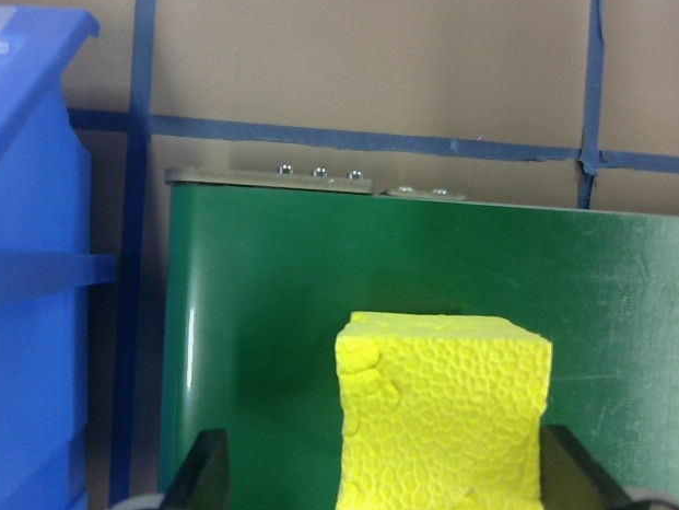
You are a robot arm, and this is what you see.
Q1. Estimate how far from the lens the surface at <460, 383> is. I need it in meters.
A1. The surface at <460, 383> has a depth from the camera of 0.145 m.

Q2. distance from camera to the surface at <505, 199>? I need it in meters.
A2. The surface at <505, 199> is at a depth of 0.275 m.

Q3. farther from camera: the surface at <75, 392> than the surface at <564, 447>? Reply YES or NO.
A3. YES

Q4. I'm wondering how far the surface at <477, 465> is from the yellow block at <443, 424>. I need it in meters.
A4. Straight-line distance, the yellow block at <443, 424> to the surface at <477, 465>: 0.015 m.

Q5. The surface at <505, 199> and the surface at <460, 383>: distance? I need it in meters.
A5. distance from the surface at <505, 199> to the surface at <460, 383> is roughly 0.156 m

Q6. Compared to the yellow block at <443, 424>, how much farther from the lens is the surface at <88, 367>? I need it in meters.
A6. How much farther the surface at <88, 367> is than the yellow block at <443, 424> from the camera: 0.109 m.

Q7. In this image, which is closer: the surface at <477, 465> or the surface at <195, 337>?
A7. Of the two, the surface at <477, 465> and the surface at <195, 337>, the one nearest the camera is the surface at <477, 465>.

